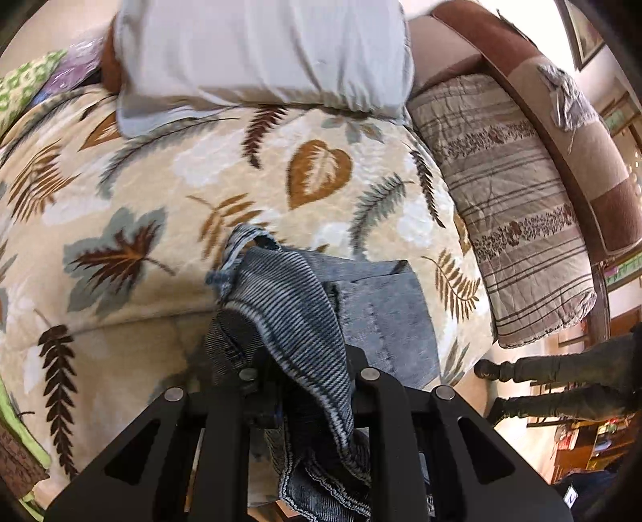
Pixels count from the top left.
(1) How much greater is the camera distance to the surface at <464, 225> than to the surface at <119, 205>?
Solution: by 0.259 meters
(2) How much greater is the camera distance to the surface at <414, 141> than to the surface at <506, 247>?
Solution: by 0.113 meters
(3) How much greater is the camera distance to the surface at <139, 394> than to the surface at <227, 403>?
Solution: by 0.118 meters
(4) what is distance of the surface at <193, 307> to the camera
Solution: The camera is 0.242 meters from the surface at <193, 307>.
